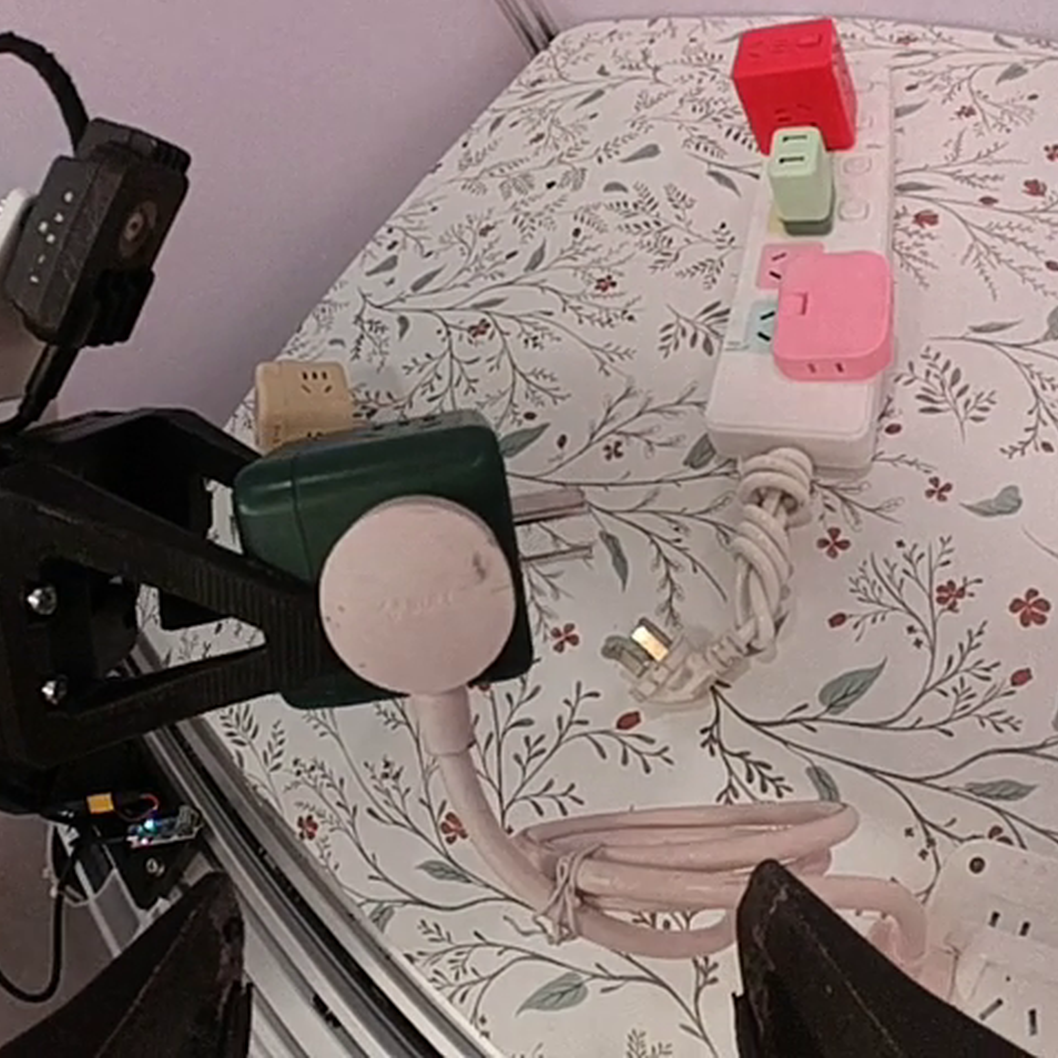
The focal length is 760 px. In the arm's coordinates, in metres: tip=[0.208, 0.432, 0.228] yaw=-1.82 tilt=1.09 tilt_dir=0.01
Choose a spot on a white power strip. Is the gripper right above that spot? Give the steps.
White power strip: at (759, 409)
Going straight down, the gripper lands at: (639, 929)
Error right in the picture: about 0.054 m
Error up in the picture: about 0.213 m
Picture right, in the arm's axes = (cos(yaw), sin(yaw)) = (cos(-1.82), sin(-1.82)) = (-0.247, -0.969)
Picture up, in the arm's axes = (-sin(yaw), cos(yaw)) = (0.969, -0.247)
Move = error right * picture right + error up * picture up = 0.054 * (-0.247, -0.969) + 0.213 * (0.969, -0.247) = (0.193, -0.105) m
Target = tip + move = (0.208, 0.432) + (0.193, -0.105) = (0.401, 0.327) m
Distance to move = sqrt(0.193^2 + (-0.105)^2) = 0.220 m
Lined up (within 0.02 m)? 0.220 >= 0.02, so no
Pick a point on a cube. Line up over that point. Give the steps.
Cube: at (790, 69)
Going straight down, the gripper lands at: (639, 929)
Error right in the picture: about 0.140 m
Error up in the picture: about 0.376 m
Picture right, in the arm's axes = (cos(yaw), sin(yaw)) = (cos(-1.82), sin(-1.82)) = (-0.247, -0.969)
Picture up, in the arm's axes = (-sin(yaw), cos(yaw)) = (0.969, -0.247)
Move = error right * picture right + error up * picture up = 0.140 * (-0.247, -0.969) + 0.376 * (0.969, -0.247) = (0.330, -0.229) m
Target = tip + move = (0.208, 0.432) + (0.330, -0.229) = (0.538, 0.203) m
Distance to move = sqrt(0.330^2 + (-0.229)^2) = 0.402 m
Lined up to begin with (within 0.02 m)? 0.402 >= 0.02, so no
